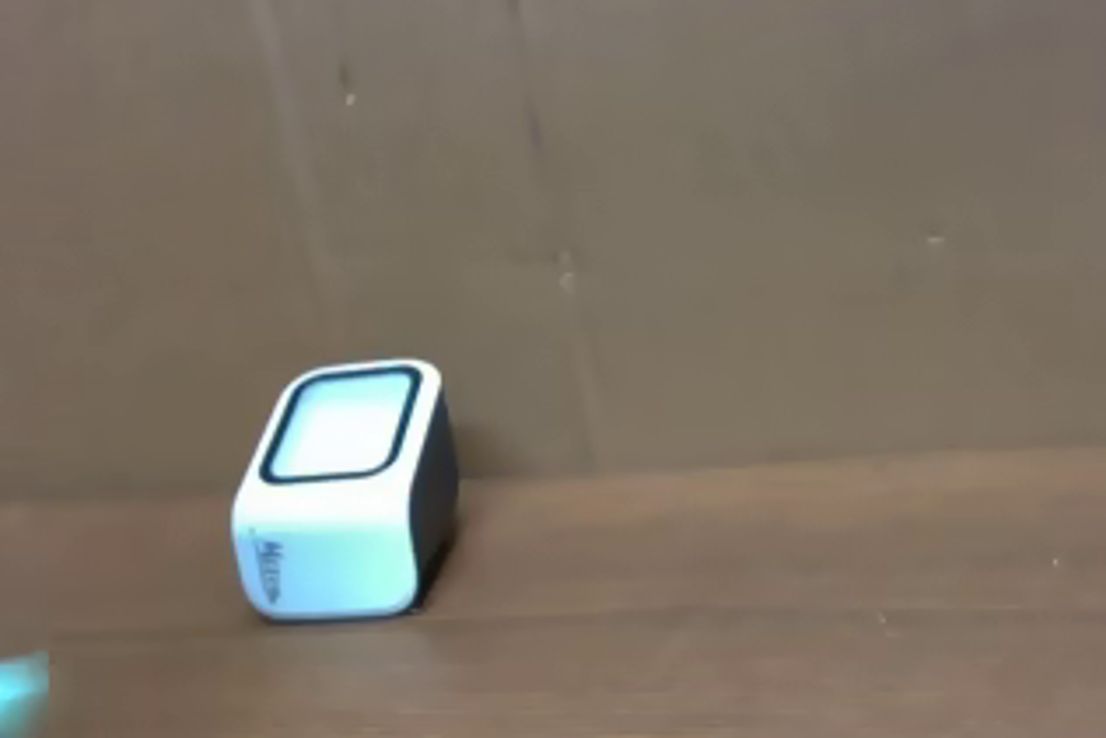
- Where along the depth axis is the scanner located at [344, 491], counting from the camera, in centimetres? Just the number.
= 52.8
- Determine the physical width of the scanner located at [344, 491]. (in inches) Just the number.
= 4.2
